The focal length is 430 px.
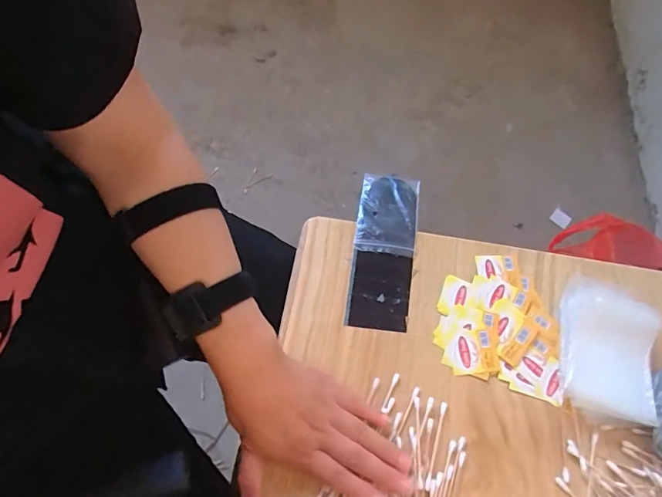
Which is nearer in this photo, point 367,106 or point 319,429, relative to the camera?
point 319,429

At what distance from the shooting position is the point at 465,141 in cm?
117.2

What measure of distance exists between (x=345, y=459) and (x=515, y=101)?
1335 millimetres

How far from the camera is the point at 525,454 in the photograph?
14.69 inches

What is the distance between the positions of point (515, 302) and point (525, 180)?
0.833 meters

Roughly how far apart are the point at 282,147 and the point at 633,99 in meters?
1.016

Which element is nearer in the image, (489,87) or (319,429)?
(319,429)

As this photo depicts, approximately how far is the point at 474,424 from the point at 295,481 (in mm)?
160

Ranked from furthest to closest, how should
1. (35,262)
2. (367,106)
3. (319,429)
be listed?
(367,106) > (319,429) > (35,262)

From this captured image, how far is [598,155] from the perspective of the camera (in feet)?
4.158

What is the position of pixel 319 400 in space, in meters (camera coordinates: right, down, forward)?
(-0.009, 0.127, 0.362)

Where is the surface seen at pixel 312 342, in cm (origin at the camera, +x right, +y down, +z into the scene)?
(-1.8, 8.8, 40.7)

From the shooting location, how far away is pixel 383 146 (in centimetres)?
128.2

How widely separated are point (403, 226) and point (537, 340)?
0.169 meters

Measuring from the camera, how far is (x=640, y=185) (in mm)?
1200

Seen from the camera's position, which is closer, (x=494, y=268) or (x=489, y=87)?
(x=494, y=268)

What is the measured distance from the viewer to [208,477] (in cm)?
43.9

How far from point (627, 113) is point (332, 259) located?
50.00 inches

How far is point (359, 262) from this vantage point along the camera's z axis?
448mm

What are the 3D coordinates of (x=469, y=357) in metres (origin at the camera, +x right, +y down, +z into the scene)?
(0.128, 0.101, 0.402)

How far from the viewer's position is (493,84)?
4.394 feet

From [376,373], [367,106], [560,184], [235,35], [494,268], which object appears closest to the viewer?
[376,373]

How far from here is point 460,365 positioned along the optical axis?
40.0 cm
